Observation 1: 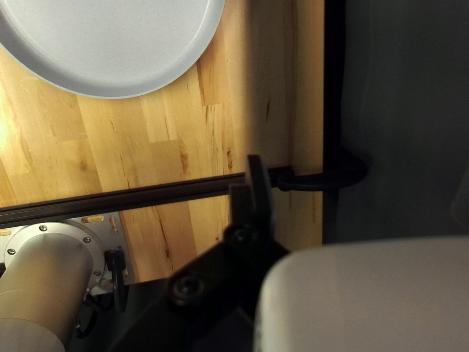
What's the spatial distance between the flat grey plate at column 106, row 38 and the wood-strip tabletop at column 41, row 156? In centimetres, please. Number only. 16.1
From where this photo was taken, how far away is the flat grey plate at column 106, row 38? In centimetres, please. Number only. 36.5
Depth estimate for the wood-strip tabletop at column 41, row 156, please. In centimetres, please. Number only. 40.6
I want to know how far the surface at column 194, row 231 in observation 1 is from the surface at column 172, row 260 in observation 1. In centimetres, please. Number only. 5.8
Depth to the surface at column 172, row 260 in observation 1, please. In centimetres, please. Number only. 49.6
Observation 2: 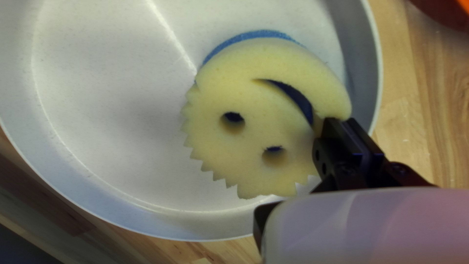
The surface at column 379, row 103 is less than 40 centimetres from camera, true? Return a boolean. true
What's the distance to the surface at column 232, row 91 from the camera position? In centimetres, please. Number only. 15.1
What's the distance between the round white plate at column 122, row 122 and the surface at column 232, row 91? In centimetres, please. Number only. 9.9
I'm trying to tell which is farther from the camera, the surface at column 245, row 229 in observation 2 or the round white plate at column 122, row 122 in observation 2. surface at column 245, row 229 in observation 2
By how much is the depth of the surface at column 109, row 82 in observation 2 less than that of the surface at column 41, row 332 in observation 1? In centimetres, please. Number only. 12.6
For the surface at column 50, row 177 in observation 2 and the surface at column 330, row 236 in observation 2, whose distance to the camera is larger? surface at column 50, row 177 in observation 2
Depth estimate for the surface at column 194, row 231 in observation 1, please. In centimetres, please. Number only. 48.1
